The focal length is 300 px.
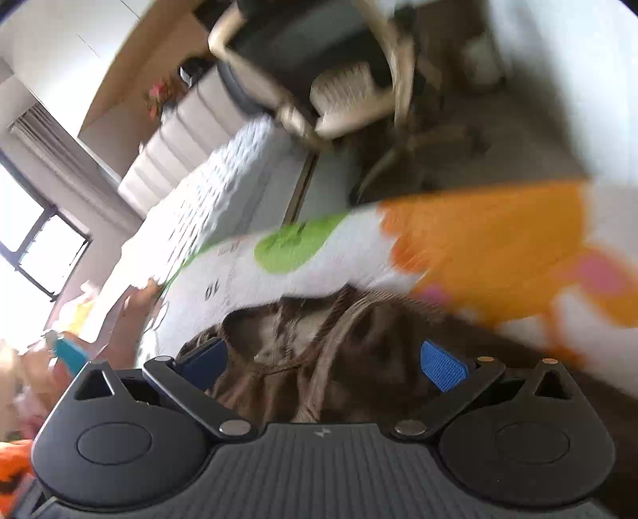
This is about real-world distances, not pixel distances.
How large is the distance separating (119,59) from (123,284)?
125.6 centimetres

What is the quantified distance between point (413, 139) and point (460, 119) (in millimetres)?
400

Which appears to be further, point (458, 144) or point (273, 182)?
point (458, 144)

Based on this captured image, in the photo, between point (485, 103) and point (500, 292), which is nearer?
point (500, 292)

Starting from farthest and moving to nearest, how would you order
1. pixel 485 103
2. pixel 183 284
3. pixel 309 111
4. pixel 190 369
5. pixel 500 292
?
1. pixel 485 103
2. pixel 309 111
3. pixel 183 284
4. pixel 500 292
5. pixel 190 369

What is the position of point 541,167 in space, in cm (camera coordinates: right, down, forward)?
(75.3, -35.8, 77.3)

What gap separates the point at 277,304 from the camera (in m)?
0.27

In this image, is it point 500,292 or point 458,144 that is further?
point 458,144

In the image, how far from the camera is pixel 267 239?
384 millimetres

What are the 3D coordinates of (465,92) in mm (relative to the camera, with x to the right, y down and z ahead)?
(790, -991, 1288)

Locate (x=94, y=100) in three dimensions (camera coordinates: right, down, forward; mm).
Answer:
(-1424, -1059, 1196)

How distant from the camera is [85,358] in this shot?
0.55 meters

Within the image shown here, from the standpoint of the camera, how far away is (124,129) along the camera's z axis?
1.65 metres

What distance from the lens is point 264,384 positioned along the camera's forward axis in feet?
0.72

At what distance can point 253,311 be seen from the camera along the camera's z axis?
0.28 meters

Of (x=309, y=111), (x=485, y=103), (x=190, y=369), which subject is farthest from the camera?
(x=485, y=103)

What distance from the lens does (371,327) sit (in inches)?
7.02

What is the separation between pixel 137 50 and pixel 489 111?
1942mm

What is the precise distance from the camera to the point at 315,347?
20.7 cm

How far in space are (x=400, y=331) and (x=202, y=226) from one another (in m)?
0.63

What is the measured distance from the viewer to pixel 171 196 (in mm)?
1449

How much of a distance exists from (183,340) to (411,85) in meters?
0.79

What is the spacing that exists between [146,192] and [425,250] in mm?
1927
